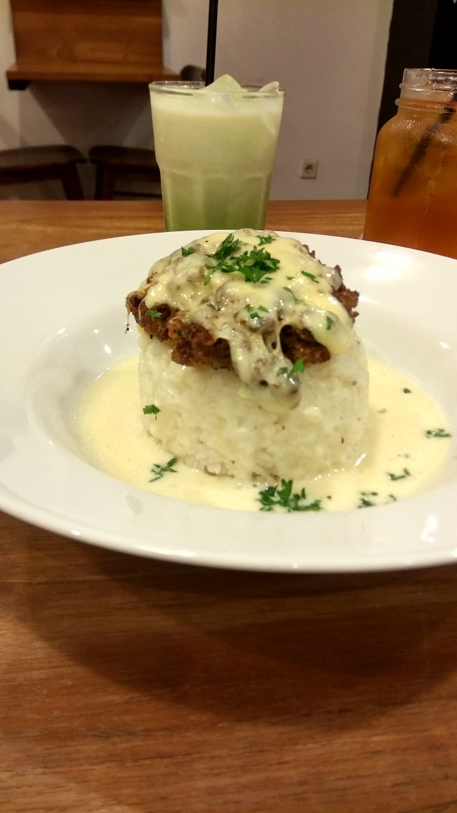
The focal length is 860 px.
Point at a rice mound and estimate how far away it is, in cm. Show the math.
Location: (254, 429)
Edge pixels: (142, 403), (365, 427)
Apparent size = sqrt((365 - 142)^2 + (427 - 403)^2) = 224 px
Physical size: about 9.9 cm
Distance from the camera = focal length * physical size / apparent size = 860 * 9.9 / 224 = 38.0 cm
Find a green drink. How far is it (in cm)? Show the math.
Location: (214, 151)
Edge pixels: (214, 228), (218, 80)
Apparent size = sqrt((218 - 214)^2 + (228 - 80)^2) = 148 px
Physical size: about 9.2 cm
Distance from the camera = focal length * physical size / apparent size = 860 * 9.2 / 148 = 53.5 cm
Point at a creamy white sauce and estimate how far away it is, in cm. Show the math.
Location: (336, 490)
Edge pixels: (82, 441), (446, 453)
Apparent size = sqrt((446 - 82)^2 + (453 - 441)^2) = 364 px
Physical size: about 16.5 cm
Distance from the camera = focal length * physical size / apparent size = 860 * 16.5 / 364 = 39.0 cm
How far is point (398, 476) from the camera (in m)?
0.374
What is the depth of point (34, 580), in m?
0.318
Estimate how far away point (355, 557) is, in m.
0.269
